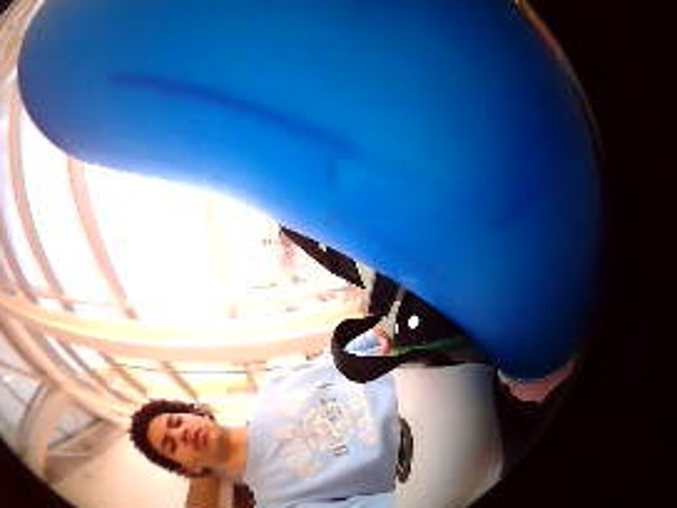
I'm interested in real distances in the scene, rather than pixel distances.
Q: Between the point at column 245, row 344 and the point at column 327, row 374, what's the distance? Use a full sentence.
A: In the real scene, the point at column 245, row 344 and the point at column 327, row 374 are separated by 1036 millimetres, point to point.
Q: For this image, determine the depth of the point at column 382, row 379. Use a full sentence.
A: The photo places the point at column 382, row 379 at a depth of 402 millimetres.
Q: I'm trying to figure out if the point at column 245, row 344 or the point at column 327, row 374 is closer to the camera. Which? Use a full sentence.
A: Of the point at column 245, row 344 and the point at column 327, row 374, the one in front from the camera's view is the point at column 327, row 374.
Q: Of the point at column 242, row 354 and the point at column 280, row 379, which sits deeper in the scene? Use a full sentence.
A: Between the point at column 242, row 354 and the point at column 280, row 379, the one lying at greater depth is the point at column 242, row 354.
